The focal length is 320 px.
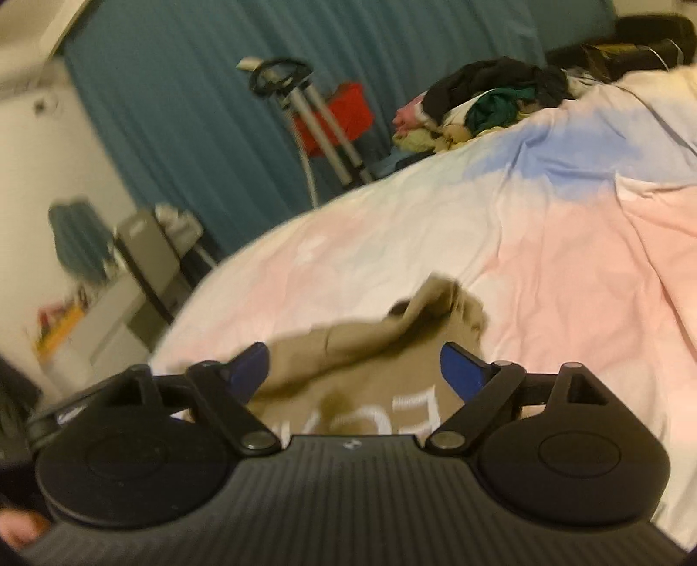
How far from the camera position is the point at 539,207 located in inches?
11.87

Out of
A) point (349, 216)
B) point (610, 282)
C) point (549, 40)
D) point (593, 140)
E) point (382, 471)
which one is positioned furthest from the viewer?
point (549, 40)

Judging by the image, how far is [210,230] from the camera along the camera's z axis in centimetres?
189.4

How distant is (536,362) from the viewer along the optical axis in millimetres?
194

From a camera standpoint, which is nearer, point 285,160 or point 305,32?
point 305,32

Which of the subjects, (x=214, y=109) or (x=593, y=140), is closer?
(x=593, y=140)

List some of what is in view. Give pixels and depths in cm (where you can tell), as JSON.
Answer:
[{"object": "tan garment", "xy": [370, 362]}, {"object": "bed", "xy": [544, 270], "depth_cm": 24.6}]

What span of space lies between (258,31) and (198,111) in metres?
0.565

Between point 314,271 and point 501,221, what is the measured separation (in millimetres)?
247

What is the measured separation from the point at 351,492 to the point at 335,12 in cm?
173.6

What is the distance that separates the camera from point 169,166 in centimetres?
169.2

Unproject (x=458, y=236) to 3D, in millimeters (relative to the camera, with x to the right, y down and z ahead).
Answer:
(113, -44, 340)

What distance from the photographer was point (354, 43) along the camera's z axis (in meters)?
1.263

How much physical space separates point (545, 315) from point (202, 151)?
190.6cm

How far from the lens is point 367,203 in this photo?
515 millimetres

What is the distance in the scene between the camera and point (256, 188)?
172.9cm

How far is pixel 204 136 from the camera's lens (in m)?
1.588

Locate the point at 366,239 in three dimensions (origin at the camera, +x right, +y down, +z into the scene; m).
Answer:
(0.015, -0.050, 0.435)
